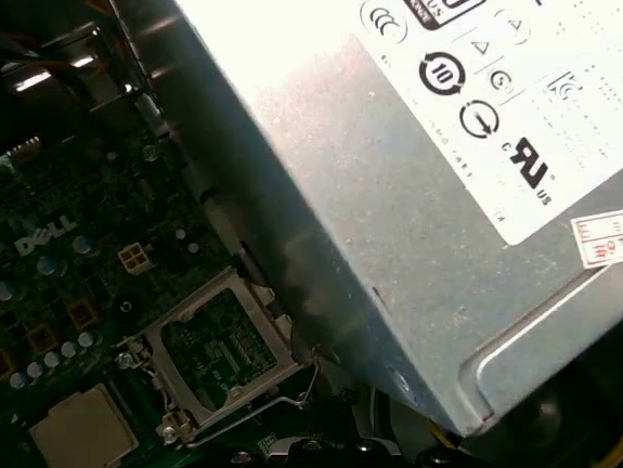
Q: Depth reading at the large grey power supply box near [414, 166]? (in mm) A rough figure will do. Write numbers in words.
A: fifty-eight millimetres
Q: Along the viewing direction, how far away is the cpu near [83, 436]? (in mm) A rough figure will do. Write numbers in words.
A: one hundred sixty-five millimetres
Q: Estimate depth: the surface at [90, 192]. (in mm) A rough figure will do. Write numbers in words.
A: one hundred eighty-six millimetres
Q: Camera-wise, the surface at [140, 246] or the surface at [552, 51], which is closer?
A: the surface at [552, 51]
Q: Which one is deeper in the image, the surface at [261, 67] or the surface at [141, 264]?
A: the surface at [141, 264]
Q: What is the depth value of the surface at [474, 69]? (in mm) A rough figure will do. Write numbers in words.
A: sixty-two millimetres
